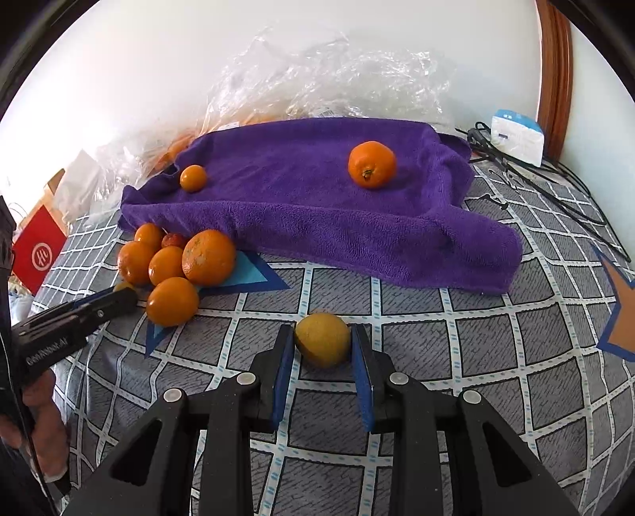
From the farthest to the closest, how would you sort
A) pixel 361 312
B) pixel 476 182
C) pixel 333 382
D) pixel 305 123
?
pixel 305 123, pixel 476 182, pixel 361 312, pixel 333 382

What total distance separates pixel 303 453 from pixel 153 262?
162 mm

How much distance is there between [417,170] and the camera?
0.214 m

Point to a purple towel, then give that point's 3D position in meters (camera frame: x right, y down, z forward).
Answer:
(298, 206), at (-0.015, -0.038, 0.145)

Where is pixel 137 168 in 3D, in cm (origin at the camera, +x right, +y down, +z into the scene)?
(-32.2, -17.7, 30.7)

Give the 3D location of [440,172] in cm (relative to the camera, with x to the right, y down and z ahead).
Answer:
(8.9, -7.4, 15.9)

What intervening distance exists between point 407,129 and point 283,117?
0.693 ft

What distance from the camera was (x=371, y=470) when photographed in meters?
0.079

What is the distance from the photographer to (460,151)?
230mm

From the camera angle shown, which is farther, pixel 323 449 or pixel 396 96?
pixel 396 96

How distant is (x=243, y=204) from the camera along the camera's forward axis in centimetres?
15.6

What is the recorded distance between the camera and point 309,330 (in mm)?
110

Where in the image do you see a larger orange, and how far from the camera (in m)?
[371, 164], 0.180 m

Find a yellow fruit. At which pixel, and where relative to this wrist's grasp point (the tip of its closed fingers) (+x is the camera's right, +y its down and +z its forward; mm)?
(323, 338), offset (-1, -6, -22)

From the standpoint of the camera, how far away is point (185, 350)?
5.10 inches

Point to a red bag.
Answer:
(39, 249)

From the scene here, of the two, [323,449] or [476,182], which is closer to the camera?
[323,449]

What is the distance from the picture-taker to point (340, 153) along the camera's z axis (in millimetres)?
263

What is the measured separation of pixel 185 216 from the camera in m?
0.177

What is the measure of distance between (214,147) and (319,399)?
0.369 meters

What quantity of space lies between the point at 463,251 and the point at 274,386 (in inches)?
4.54

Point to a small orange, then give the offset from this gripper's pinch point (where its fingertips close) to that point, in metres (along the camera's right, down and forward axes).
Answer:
(193,178), offset (-0.149, -0.142, 0.110)
